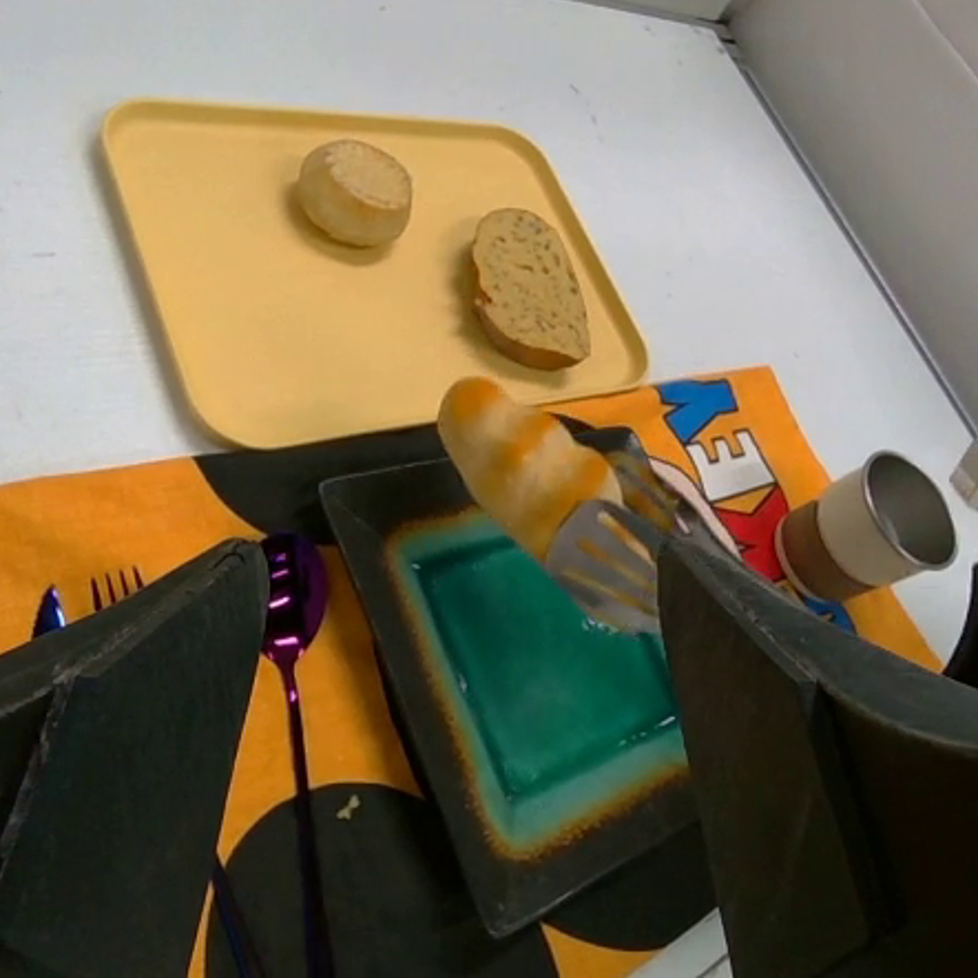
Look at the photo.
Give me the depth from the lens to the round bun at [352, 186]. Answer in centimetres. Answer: Approx. 47.4 cm
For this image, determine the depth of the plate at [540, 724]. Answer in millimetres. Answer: Approx. 409 mm
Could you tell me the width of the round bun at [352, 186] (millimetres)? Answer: Approx. 63 mm
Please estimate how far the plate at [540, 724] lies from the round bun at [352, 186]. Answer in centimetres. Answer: Approx. 29.9 cm
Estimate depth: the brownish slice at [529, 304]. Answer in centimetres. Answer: Approx. 52.0 cm
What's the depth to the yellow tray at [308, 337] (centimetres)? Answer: Approx. 45.7 cm
